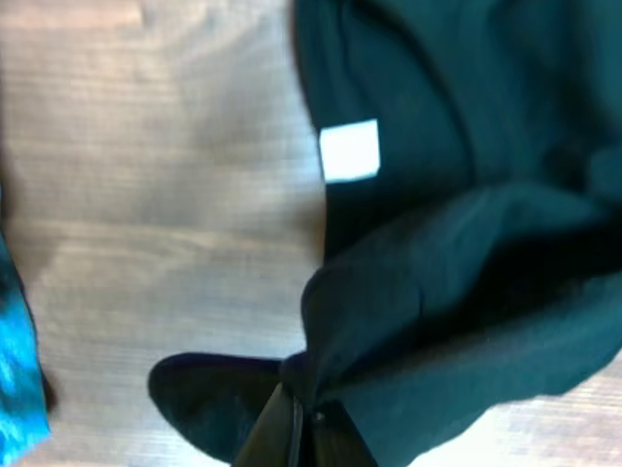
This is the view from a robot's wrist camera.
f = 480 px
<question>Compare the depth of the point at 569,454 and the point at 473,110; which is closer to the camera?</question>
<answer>the point at 473,110</answer>
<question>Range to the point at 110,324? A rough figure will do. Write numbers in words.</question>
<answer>twelve inches</answer>
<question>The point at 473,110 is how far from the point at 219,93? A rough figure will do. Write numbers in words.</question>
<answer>six inches</answer>
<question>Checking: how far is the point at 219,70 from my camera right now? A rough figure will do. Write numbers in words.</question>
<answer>eleven inches</answer>
